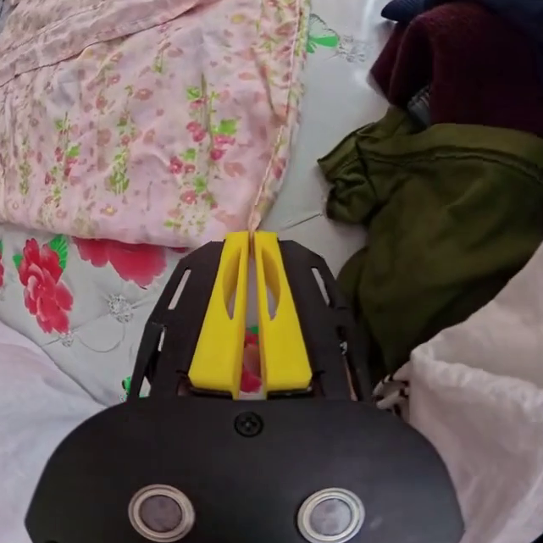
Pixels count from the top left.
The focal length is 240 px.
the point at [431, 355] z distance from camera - 0.08 metres
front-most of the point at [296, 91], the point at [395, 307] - the point at [395, 307]
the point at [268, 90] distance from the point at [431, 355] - 0.21 metres
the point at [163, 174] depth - 0.18 metres
